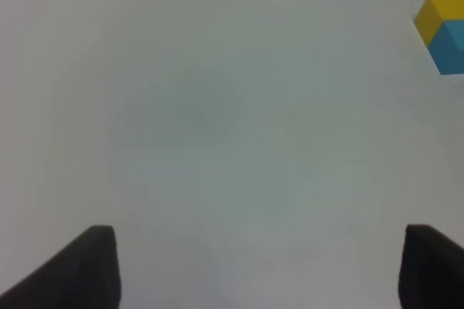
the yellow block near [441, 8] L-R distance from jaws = Right by 19 centimeters.
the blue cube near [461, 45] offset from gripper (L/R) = Right by 20 centimeters.
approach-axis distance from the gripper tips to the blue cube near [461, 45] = 34 centimeters.
